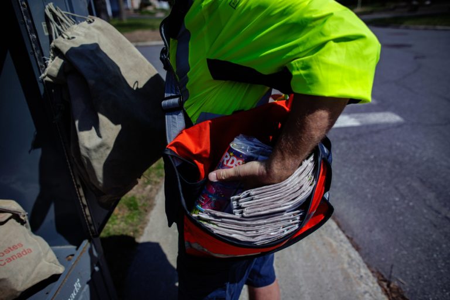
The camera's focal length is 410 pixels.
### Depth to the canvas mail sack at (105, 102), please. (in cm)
127

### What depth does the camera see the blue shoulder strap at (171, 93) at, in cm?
118

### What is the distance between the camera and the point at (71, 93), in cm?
126

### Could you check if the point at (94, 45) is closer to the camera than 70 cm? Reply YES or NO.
NO

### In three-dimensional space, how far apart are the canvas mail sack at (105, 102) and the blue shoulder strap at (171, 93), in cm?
23

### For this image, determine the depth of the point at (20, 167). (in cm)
145

